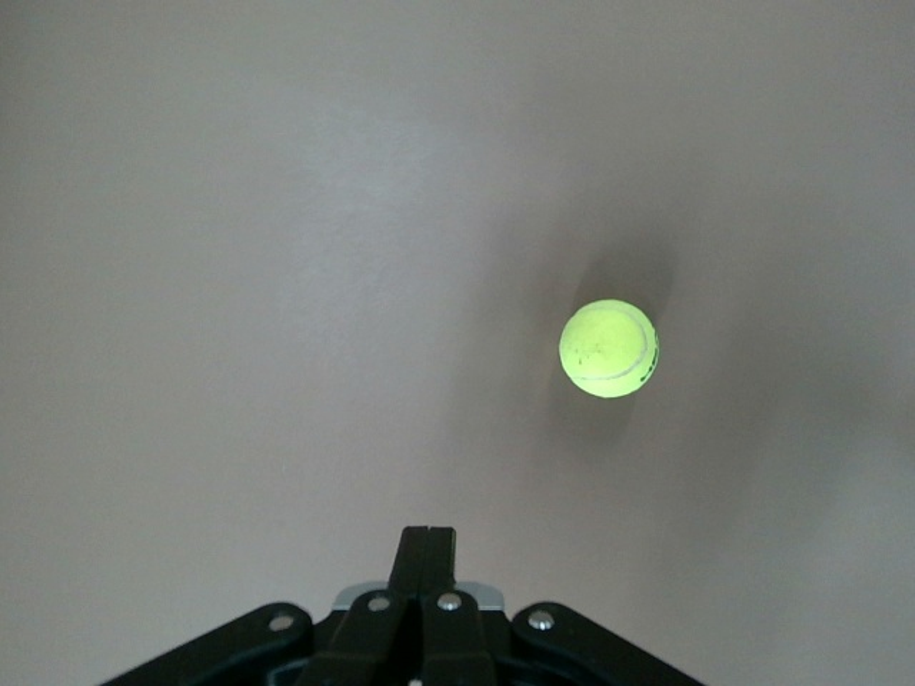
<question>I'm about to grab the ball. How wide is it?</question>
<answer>I'd put it at 6.4 cm.</answer>
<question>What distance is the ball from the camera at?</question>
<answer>I'd estimate 35.7 cm.</answer>
